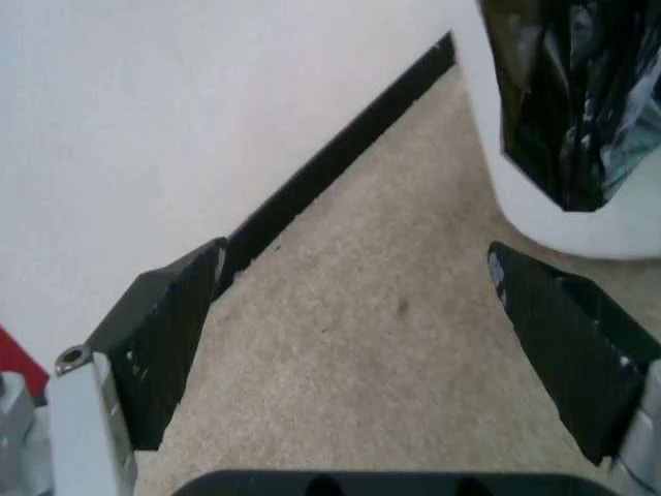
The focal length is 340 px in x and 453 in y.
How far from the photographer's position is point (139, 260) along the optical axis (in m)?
0.494

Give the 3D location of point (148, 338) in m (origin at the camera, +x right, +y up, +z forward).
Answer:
(-0.045, -0.016, 0.081)

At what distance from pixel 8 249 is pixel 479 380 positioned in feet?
1.826

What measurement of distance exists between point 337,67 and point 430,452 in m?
0.507

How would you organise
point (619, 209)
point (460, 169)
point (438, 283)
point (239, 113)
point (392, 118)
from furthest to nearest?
point (392, 118) → point (239, 113) → point (460, 169) → point (438, 283) → point (619, 209)

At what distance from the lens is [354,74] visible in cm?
61.4

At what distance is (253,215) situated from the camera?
1.858 ft

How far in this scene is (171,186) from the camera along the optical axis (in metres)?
0.498

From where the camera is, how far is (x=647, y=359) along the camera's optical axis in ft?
0.234

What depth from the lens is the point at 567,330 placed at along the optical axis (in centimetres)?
8.7

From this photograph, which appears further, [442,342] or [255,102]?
[255,102]

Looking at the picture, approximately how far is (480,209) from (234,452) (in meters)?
0.323

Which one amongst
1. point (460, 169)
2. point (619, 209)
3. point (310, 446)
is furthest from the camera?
point (460, 169)

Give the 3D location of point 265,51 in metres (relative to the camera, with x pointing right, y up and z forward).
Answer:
(-0.104, 0.238, 0.529)

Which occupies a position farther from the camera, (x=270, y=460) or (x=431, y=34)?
(x=431, y=34)

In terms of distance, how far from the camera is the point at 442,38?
69.3 centimetres

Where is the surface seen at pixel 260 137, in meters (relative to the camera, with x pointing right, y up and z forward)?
(-0.117, 0.140, 0.551)

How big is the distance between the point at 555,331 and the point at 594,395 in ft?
0.050

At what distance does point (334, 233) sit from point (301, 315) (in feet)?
0.414

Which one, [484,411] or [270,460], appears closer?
[484,411]

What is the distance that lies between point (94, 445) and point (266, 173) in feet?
1.736

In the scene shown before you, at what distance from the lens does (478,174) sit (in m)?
0.420

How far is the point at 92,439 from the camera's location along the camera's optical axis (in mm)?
58
